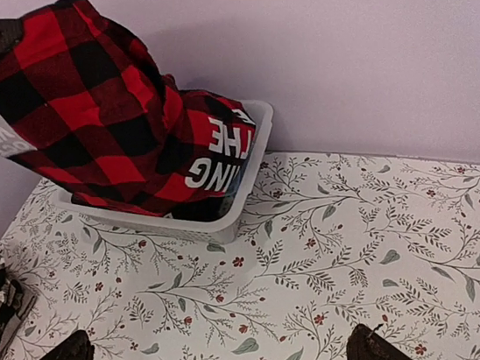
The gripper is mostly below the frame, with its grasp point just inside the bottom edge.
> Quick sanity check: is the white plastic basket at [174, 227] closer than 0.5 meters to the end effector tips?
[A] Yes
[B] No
A
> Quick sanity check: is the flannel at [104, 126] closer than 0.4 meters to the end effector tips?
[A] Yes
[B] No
A
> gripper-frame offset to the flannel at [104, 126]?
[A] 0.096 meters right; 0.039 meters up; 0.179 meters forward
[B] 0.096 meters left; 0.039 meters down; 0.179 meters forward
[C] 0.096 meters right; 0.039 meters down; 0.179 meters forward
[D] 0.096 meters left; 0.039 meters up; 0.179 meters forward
D
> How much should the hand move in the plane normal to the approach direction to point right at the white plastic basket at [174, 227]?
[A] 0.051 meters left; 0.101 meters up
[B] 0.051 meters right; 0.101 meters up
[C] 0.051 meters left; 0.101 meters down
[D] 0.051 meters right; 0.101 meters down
C
